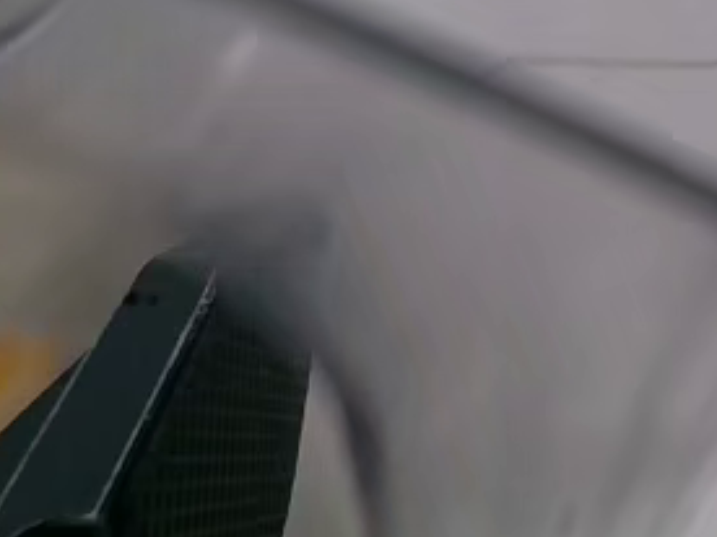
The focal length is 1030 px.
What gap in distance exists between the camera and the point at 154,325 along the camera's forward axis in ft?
0.242

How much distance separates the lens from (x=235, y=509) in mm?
79

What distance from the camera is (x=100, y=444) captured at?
0.065 metres

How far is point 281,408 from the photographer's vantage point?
9.1 cm

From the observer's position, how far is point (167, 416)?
0.222 feet
